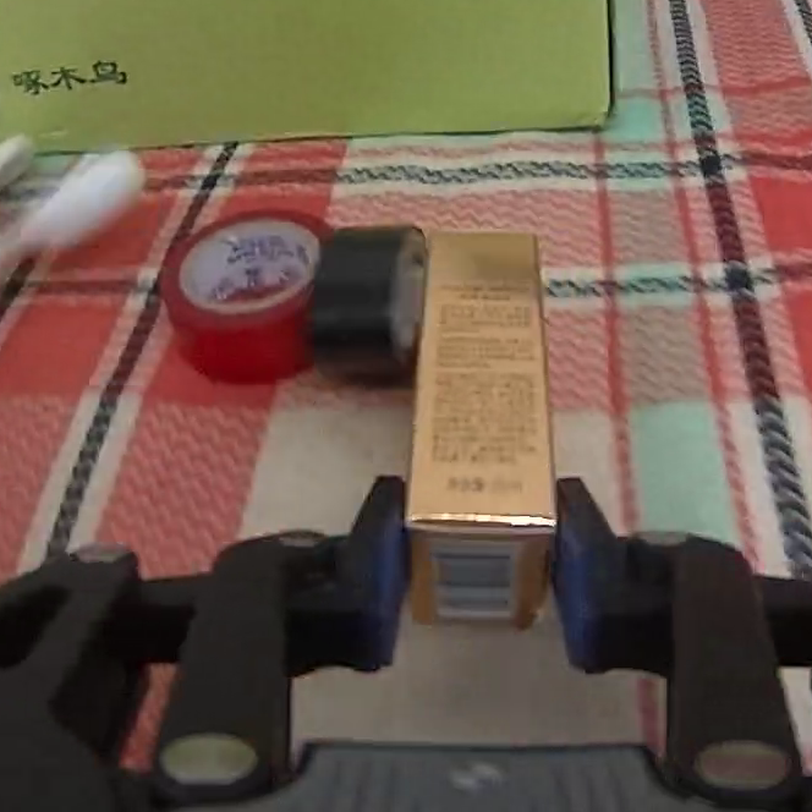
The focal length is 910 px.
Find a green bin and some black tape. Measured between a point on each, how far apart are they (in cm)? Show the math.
Green bin: at (252, 25), depth ≈ 26.6 cm
Black tape: at (365, 306), depth ≈ 19.1 cm
Difference in the image plane ≈ 9.4 cm
Depth difference = 26.6 - 19.1 = 7.5 cm
Total distance = sqrt(difference in the image plane^2 + depth difference^2) = sqrt(9.4^2 + 7.5^2) = 12.0 cm
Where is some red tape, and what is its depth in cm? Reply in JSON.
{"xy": [246, 312], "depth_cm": 20.6}
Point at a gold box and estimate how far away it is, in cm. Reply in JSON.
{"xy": [481, 367], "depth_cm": 13.9}
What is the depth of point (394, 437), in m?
0.197
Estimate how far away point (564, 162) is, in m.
0.272
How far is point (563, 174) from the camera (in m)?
0.268
